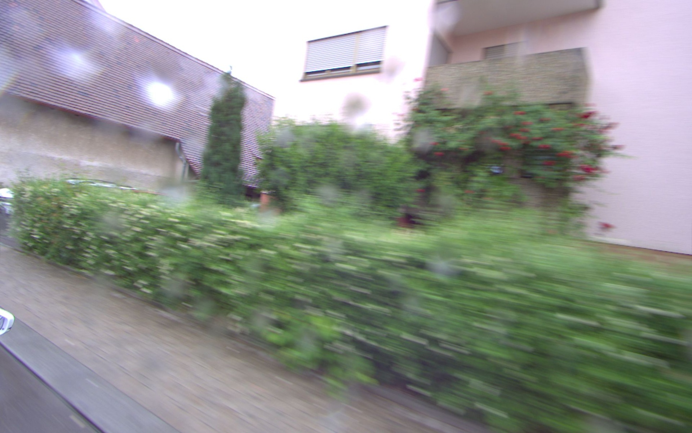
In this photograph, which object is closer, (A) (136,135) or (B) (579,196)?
(B) (579,196)

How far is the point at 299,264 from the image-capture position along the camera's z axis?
350cm

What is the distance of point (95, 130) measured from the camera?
13.7m

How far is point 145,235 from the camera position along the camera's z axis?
476cm

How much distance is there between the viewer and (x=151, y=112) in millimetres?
15612

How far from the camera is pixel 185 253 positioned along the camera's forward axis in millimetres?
4160

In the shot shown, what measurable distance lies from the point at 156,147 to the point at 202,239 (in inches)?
552

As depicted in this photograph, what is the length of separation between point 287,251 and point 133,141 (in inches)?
580

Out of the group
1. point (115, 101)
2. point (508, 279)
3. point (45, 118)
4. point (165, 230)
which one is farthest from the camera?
point (115, 101)

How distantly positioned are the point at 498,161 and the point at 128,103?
1470 centimetres

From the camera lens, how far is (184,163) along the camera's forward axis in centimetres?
1583

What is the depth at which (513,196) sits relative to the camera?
26.7 ft

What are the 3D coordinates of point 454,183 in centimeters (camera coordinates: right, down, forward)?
(259, -99, 862)

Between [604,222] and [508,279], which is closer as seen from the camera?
[508,279]

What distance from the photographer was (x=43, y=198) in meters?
6.45

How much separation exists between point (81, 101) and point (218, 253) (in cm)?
1334

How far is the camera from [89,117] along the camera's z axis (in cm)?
1295

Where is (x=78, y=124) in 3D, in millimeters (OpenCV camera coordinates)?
(-10012, -3644, 13254)

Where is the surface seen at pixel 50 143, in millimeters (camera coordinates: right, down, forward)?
(-10588, -2820, 12660)

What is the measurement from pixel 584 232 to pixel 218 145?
8816 mm

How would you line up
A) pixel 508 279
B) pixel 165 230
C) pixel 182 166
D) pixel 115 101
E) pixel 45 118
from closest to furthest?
pixel 508 279
pixel 165 230
pixel 45 118
pixel 115 101
pixel 182 166

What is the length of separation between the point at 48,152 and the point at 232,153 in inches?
368
